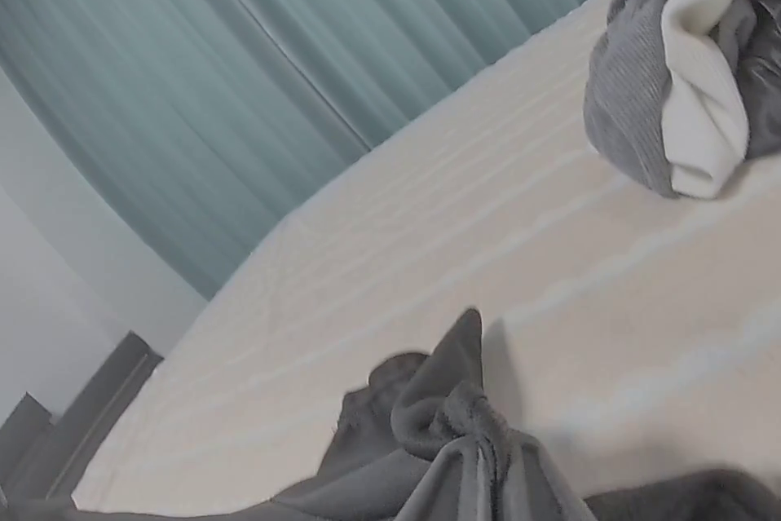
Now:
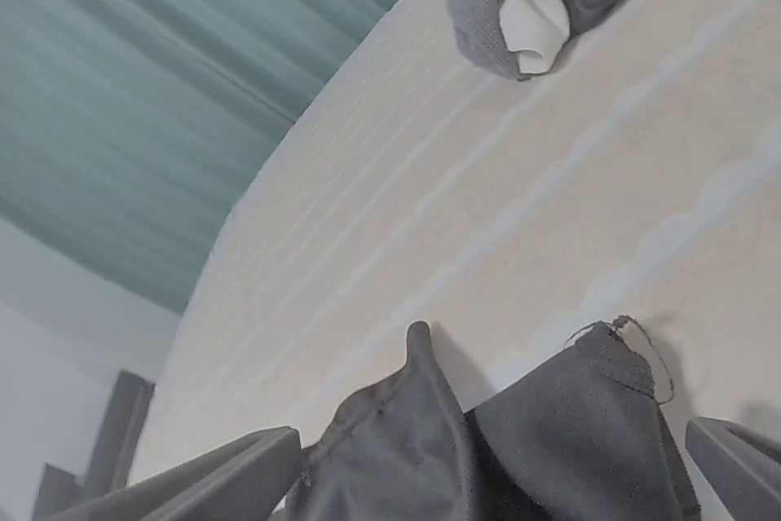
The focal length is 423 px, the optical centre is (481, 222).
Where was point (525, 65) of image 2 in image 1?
[680, 181]
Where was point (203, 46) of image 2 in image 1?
[302, 53]
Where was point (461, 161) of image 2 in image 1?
[572, 279]
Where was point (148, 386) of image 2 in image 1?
[154, 355]
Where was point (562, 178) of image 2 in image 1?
[729, 363]
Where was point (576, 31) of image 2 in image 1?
[752, 155]
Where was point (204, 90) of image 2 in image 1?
[291, 96]
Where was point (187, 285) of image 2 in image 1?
[222, 274]
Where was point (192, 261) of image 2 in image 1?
[233, 254]
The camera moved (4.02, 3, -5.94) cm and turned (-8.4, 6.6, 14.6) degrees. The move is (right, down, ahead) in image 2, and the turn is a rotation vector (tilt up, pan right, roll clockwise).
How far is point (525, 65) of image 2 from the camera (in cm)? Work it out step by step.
Same point in image 1: (680, 181)
Lens distortion: too large to triangulate
Depth ~ 27.9 cm
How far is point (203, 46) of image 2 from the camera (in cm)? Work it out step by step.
Same point in image 1: (302, 53)
Lens distortion: too large to triangulate
Depth ~ 137.8 cm
